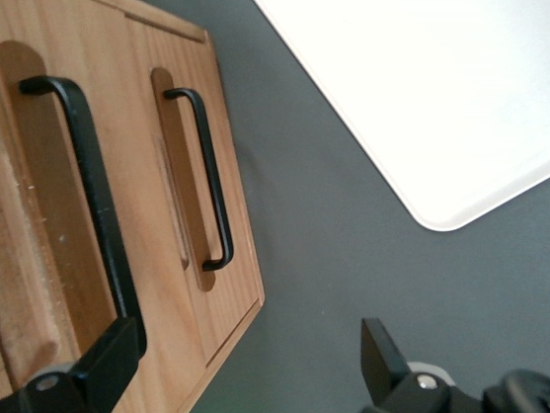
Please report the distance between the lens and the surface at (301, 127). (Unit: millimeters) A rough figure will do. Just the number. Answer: 436
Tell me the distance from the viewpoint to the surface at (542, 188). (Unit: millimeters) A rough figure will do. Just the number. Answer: 377
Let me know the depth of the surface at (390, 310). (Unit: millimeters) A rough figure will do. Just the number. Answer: 455
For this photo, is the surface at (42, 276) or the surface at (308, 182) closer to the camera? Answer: surface at (42, 276)
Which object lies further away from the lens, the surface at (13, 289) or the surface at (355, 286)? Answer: surface at (355, 286)
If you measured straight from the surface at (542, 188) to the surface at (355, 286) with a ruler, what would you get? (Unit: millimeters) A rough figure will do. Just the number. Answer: 219
